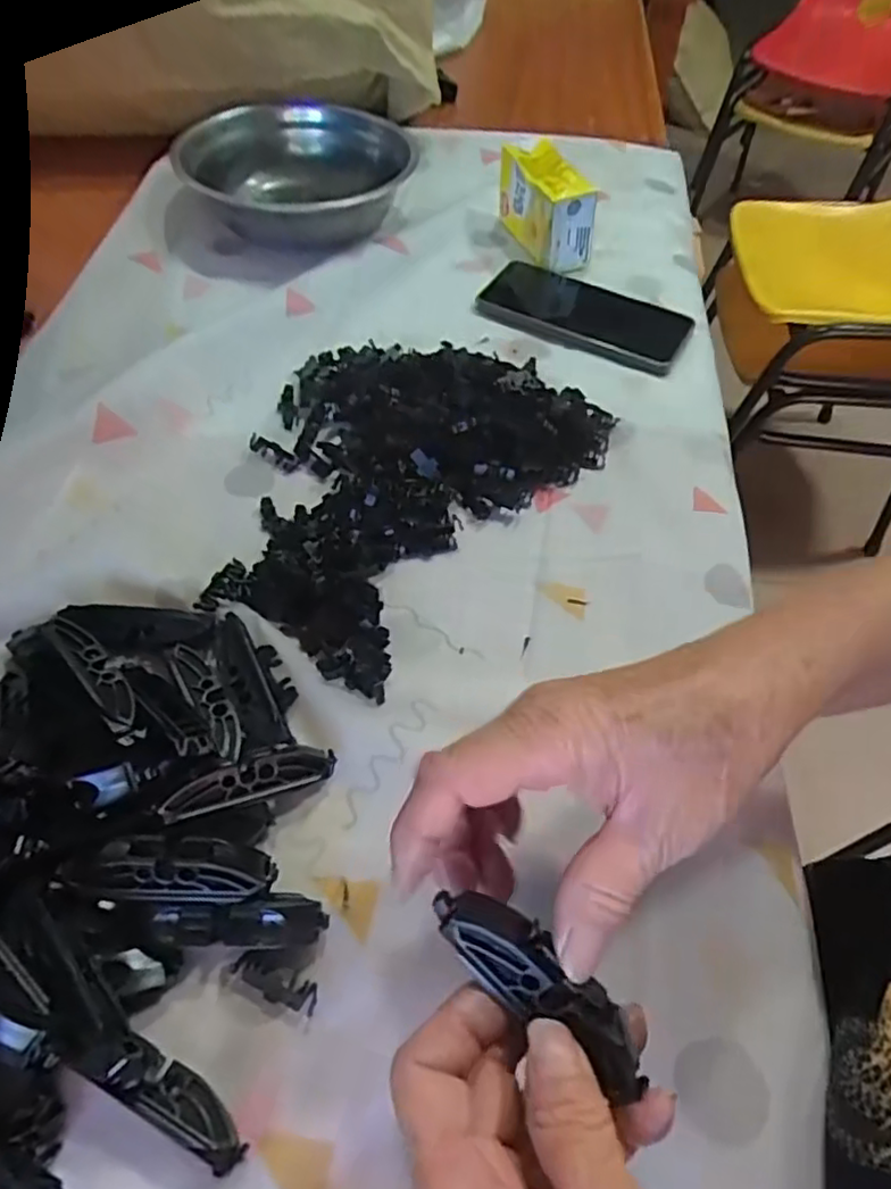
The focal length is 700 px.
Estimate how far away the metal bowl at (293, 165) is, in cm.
65.2
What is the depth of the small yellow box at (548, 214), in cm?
61.3
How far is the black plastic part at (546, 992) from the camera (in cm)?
21.8
